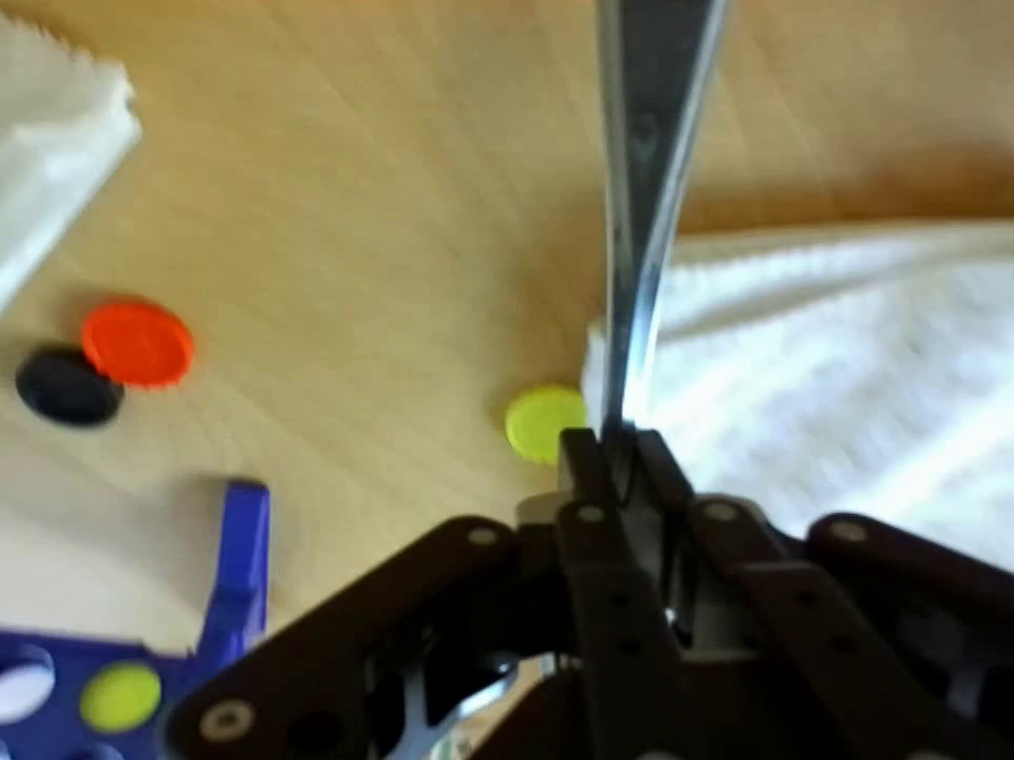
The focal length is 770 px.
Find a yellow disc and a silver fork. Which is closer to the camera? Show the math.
Yellow disc: at (541, 422), depth ~ 25.4 cm
Silver fork: at (657, 127), depth ~ 12.3 cm
Comparison: 12.3 < 25.4
Closer: silver fork
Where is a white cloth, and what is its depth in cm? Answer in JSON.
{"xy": [852, 401], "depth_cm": 22.2}
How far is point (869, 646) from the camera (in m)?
0.089
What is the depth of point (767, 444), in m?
0.236
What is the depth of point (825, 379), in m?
0.220
